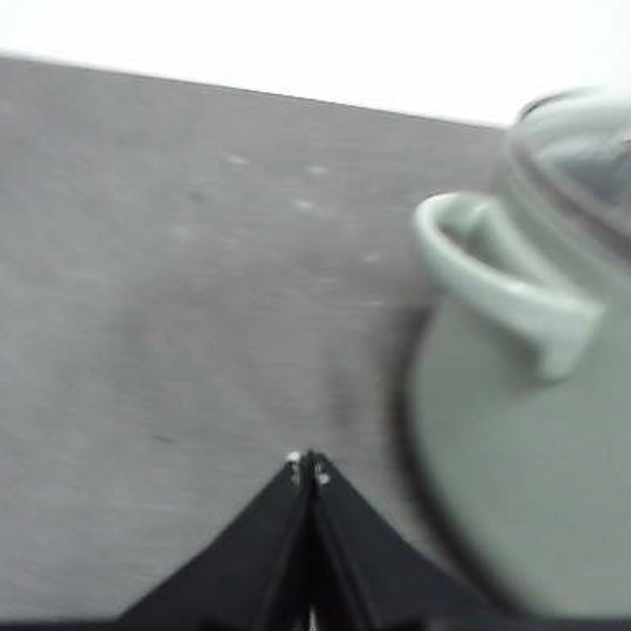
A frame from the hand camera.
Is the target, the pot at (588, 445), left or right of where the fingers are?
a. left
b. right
b. right
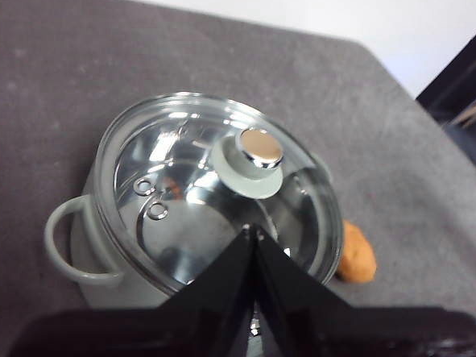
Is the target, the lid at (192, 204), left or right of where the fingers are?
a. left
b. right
a. left
